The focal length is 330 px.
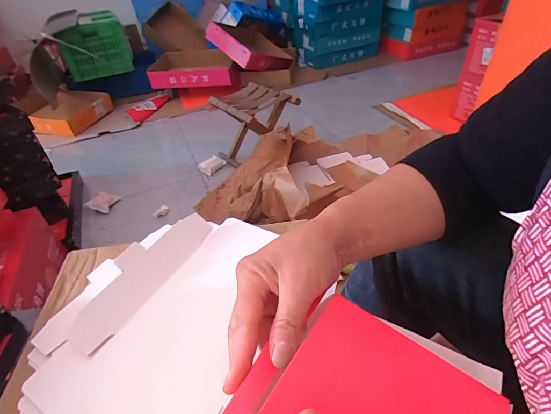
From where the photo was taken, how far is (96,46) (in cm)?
173.2

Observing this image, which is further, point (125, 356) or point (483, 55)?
point (483, 55)

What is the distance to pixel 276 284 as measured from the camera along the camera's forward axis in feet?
0.795

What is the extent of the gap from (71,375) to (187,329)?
0.101 metres

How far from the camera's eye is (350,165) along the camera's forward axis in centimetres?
101.1

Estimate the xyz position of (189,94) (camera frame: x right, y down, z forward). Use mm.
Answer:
(-510, -663, 1950)

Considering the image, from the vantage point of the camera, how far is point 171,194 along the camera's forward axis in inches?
49.76

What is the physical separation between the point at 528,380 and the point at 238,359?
177 millimetres

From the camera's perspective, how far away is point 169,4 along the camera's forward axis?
2088 mm

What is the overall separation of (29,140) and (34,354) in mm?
848

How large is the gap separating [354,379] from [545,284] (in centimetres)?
13.3

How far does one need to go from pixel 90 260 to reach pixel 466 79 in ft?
5.069

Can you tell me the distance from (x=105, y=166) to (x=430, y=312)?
1.488 m

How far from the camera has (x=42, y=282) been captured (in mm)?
792

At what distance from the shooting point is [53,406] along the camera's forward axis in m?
0.267

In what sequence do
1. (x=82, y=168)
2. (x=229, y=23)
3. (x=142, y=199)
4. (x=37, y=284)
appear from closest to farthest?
(x=37, y=284) → (x=142, y=199) → (x=82, y=168) → (x=229, y=23)

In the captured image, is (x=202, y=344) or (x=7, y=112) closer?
(x=202, y=344)

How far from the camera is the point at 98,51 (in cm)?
175.5

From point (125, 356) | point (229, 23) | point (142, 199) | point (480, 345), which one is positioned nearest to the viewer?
point (125, 356)

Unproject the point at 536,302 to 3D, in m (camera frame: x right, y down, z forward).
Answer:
(0.151, 0.055, 0.190)

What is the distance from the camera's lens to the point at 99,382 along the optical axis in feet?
0.921

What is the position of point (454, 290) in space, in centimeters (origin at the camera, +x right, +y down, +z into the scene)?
(19.7, 9.1, 36.3)

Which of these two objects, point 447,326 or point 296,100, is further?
point 296,100
